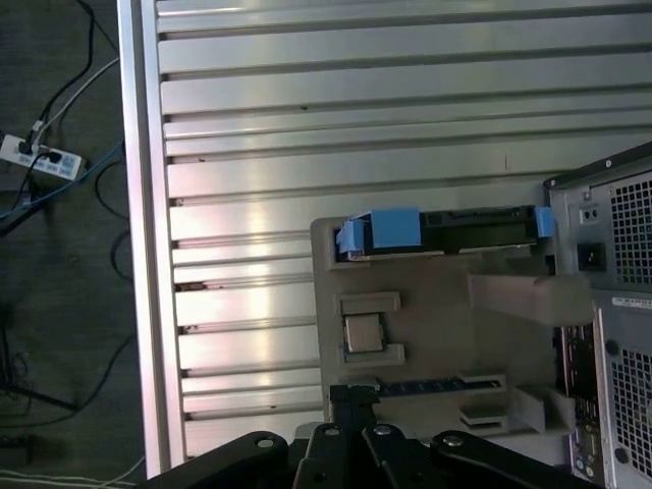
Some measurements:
Can you measure the disk at <379, 229> to the small square silver chip at <365, 333>? Give it in m. About 0.164 meters apart.
Can you measure the surface at <269, 371> to the surface at <358, 59>? Give it in m. About 0.307 meters apart.
Can you measure the surface at <290, 74> to the surface at <636, 83>? Give it in m. About 0.338 meters apart.
Can you measure the surface at <318, 72> to the surface at <307, 311>? Give it in m. About 0.227 meters apart.
What is the depth value of the disk at <379, 229>? Give it in m. Its depth is about 0.219 meters.
